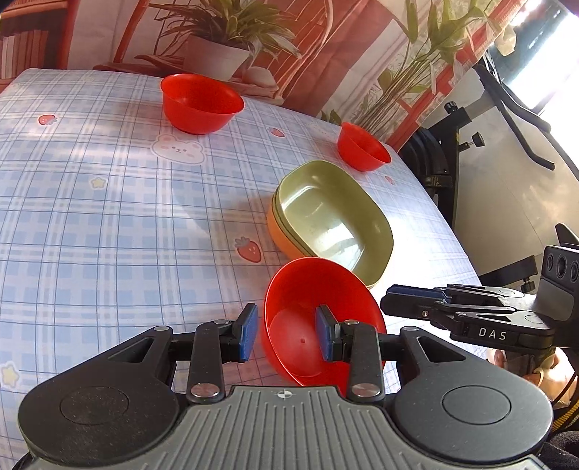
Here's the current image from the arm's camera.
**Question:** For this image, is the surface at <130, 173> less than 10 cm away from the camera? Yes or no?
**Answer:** No.

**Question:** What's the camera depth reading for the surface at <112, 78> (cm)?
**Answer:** 32.3 cm.

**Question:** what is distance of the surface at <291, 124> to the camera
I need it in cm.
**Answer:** 48.5 cm.

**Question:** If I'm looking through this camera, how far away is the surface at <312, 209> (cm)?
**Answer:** 32.7 cm.

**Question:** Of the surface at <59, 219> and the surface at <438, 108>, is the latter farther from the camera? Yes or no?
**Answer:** Yes.

